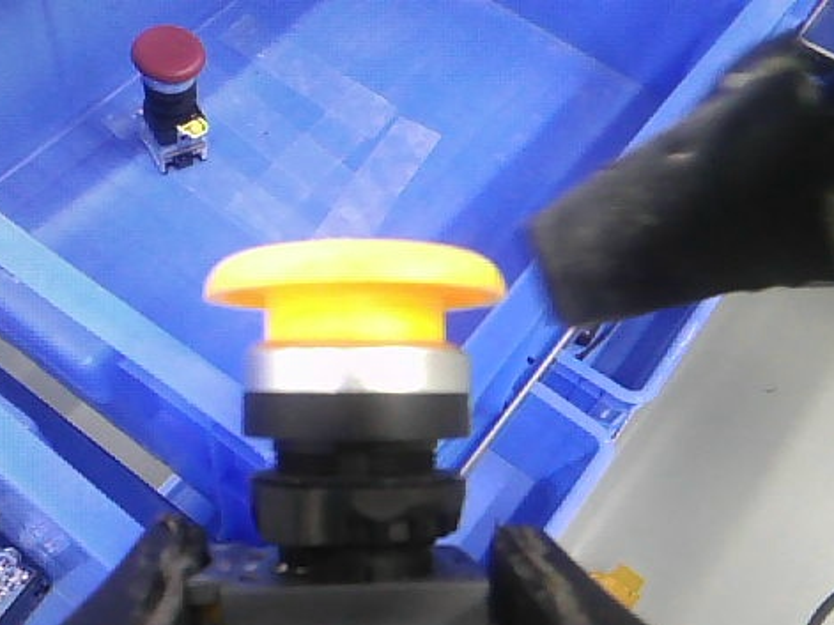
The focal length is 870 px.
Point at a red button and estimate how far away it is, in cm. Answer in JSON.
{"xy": [167, 54], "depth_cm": 47.7}
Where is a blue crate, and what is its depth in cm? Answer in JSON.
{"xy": [418, 119], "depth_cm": 56.4}
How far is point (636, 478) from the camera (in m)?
1.42
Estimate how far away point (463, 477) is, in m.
0.11
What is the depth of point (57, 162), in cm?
51.8
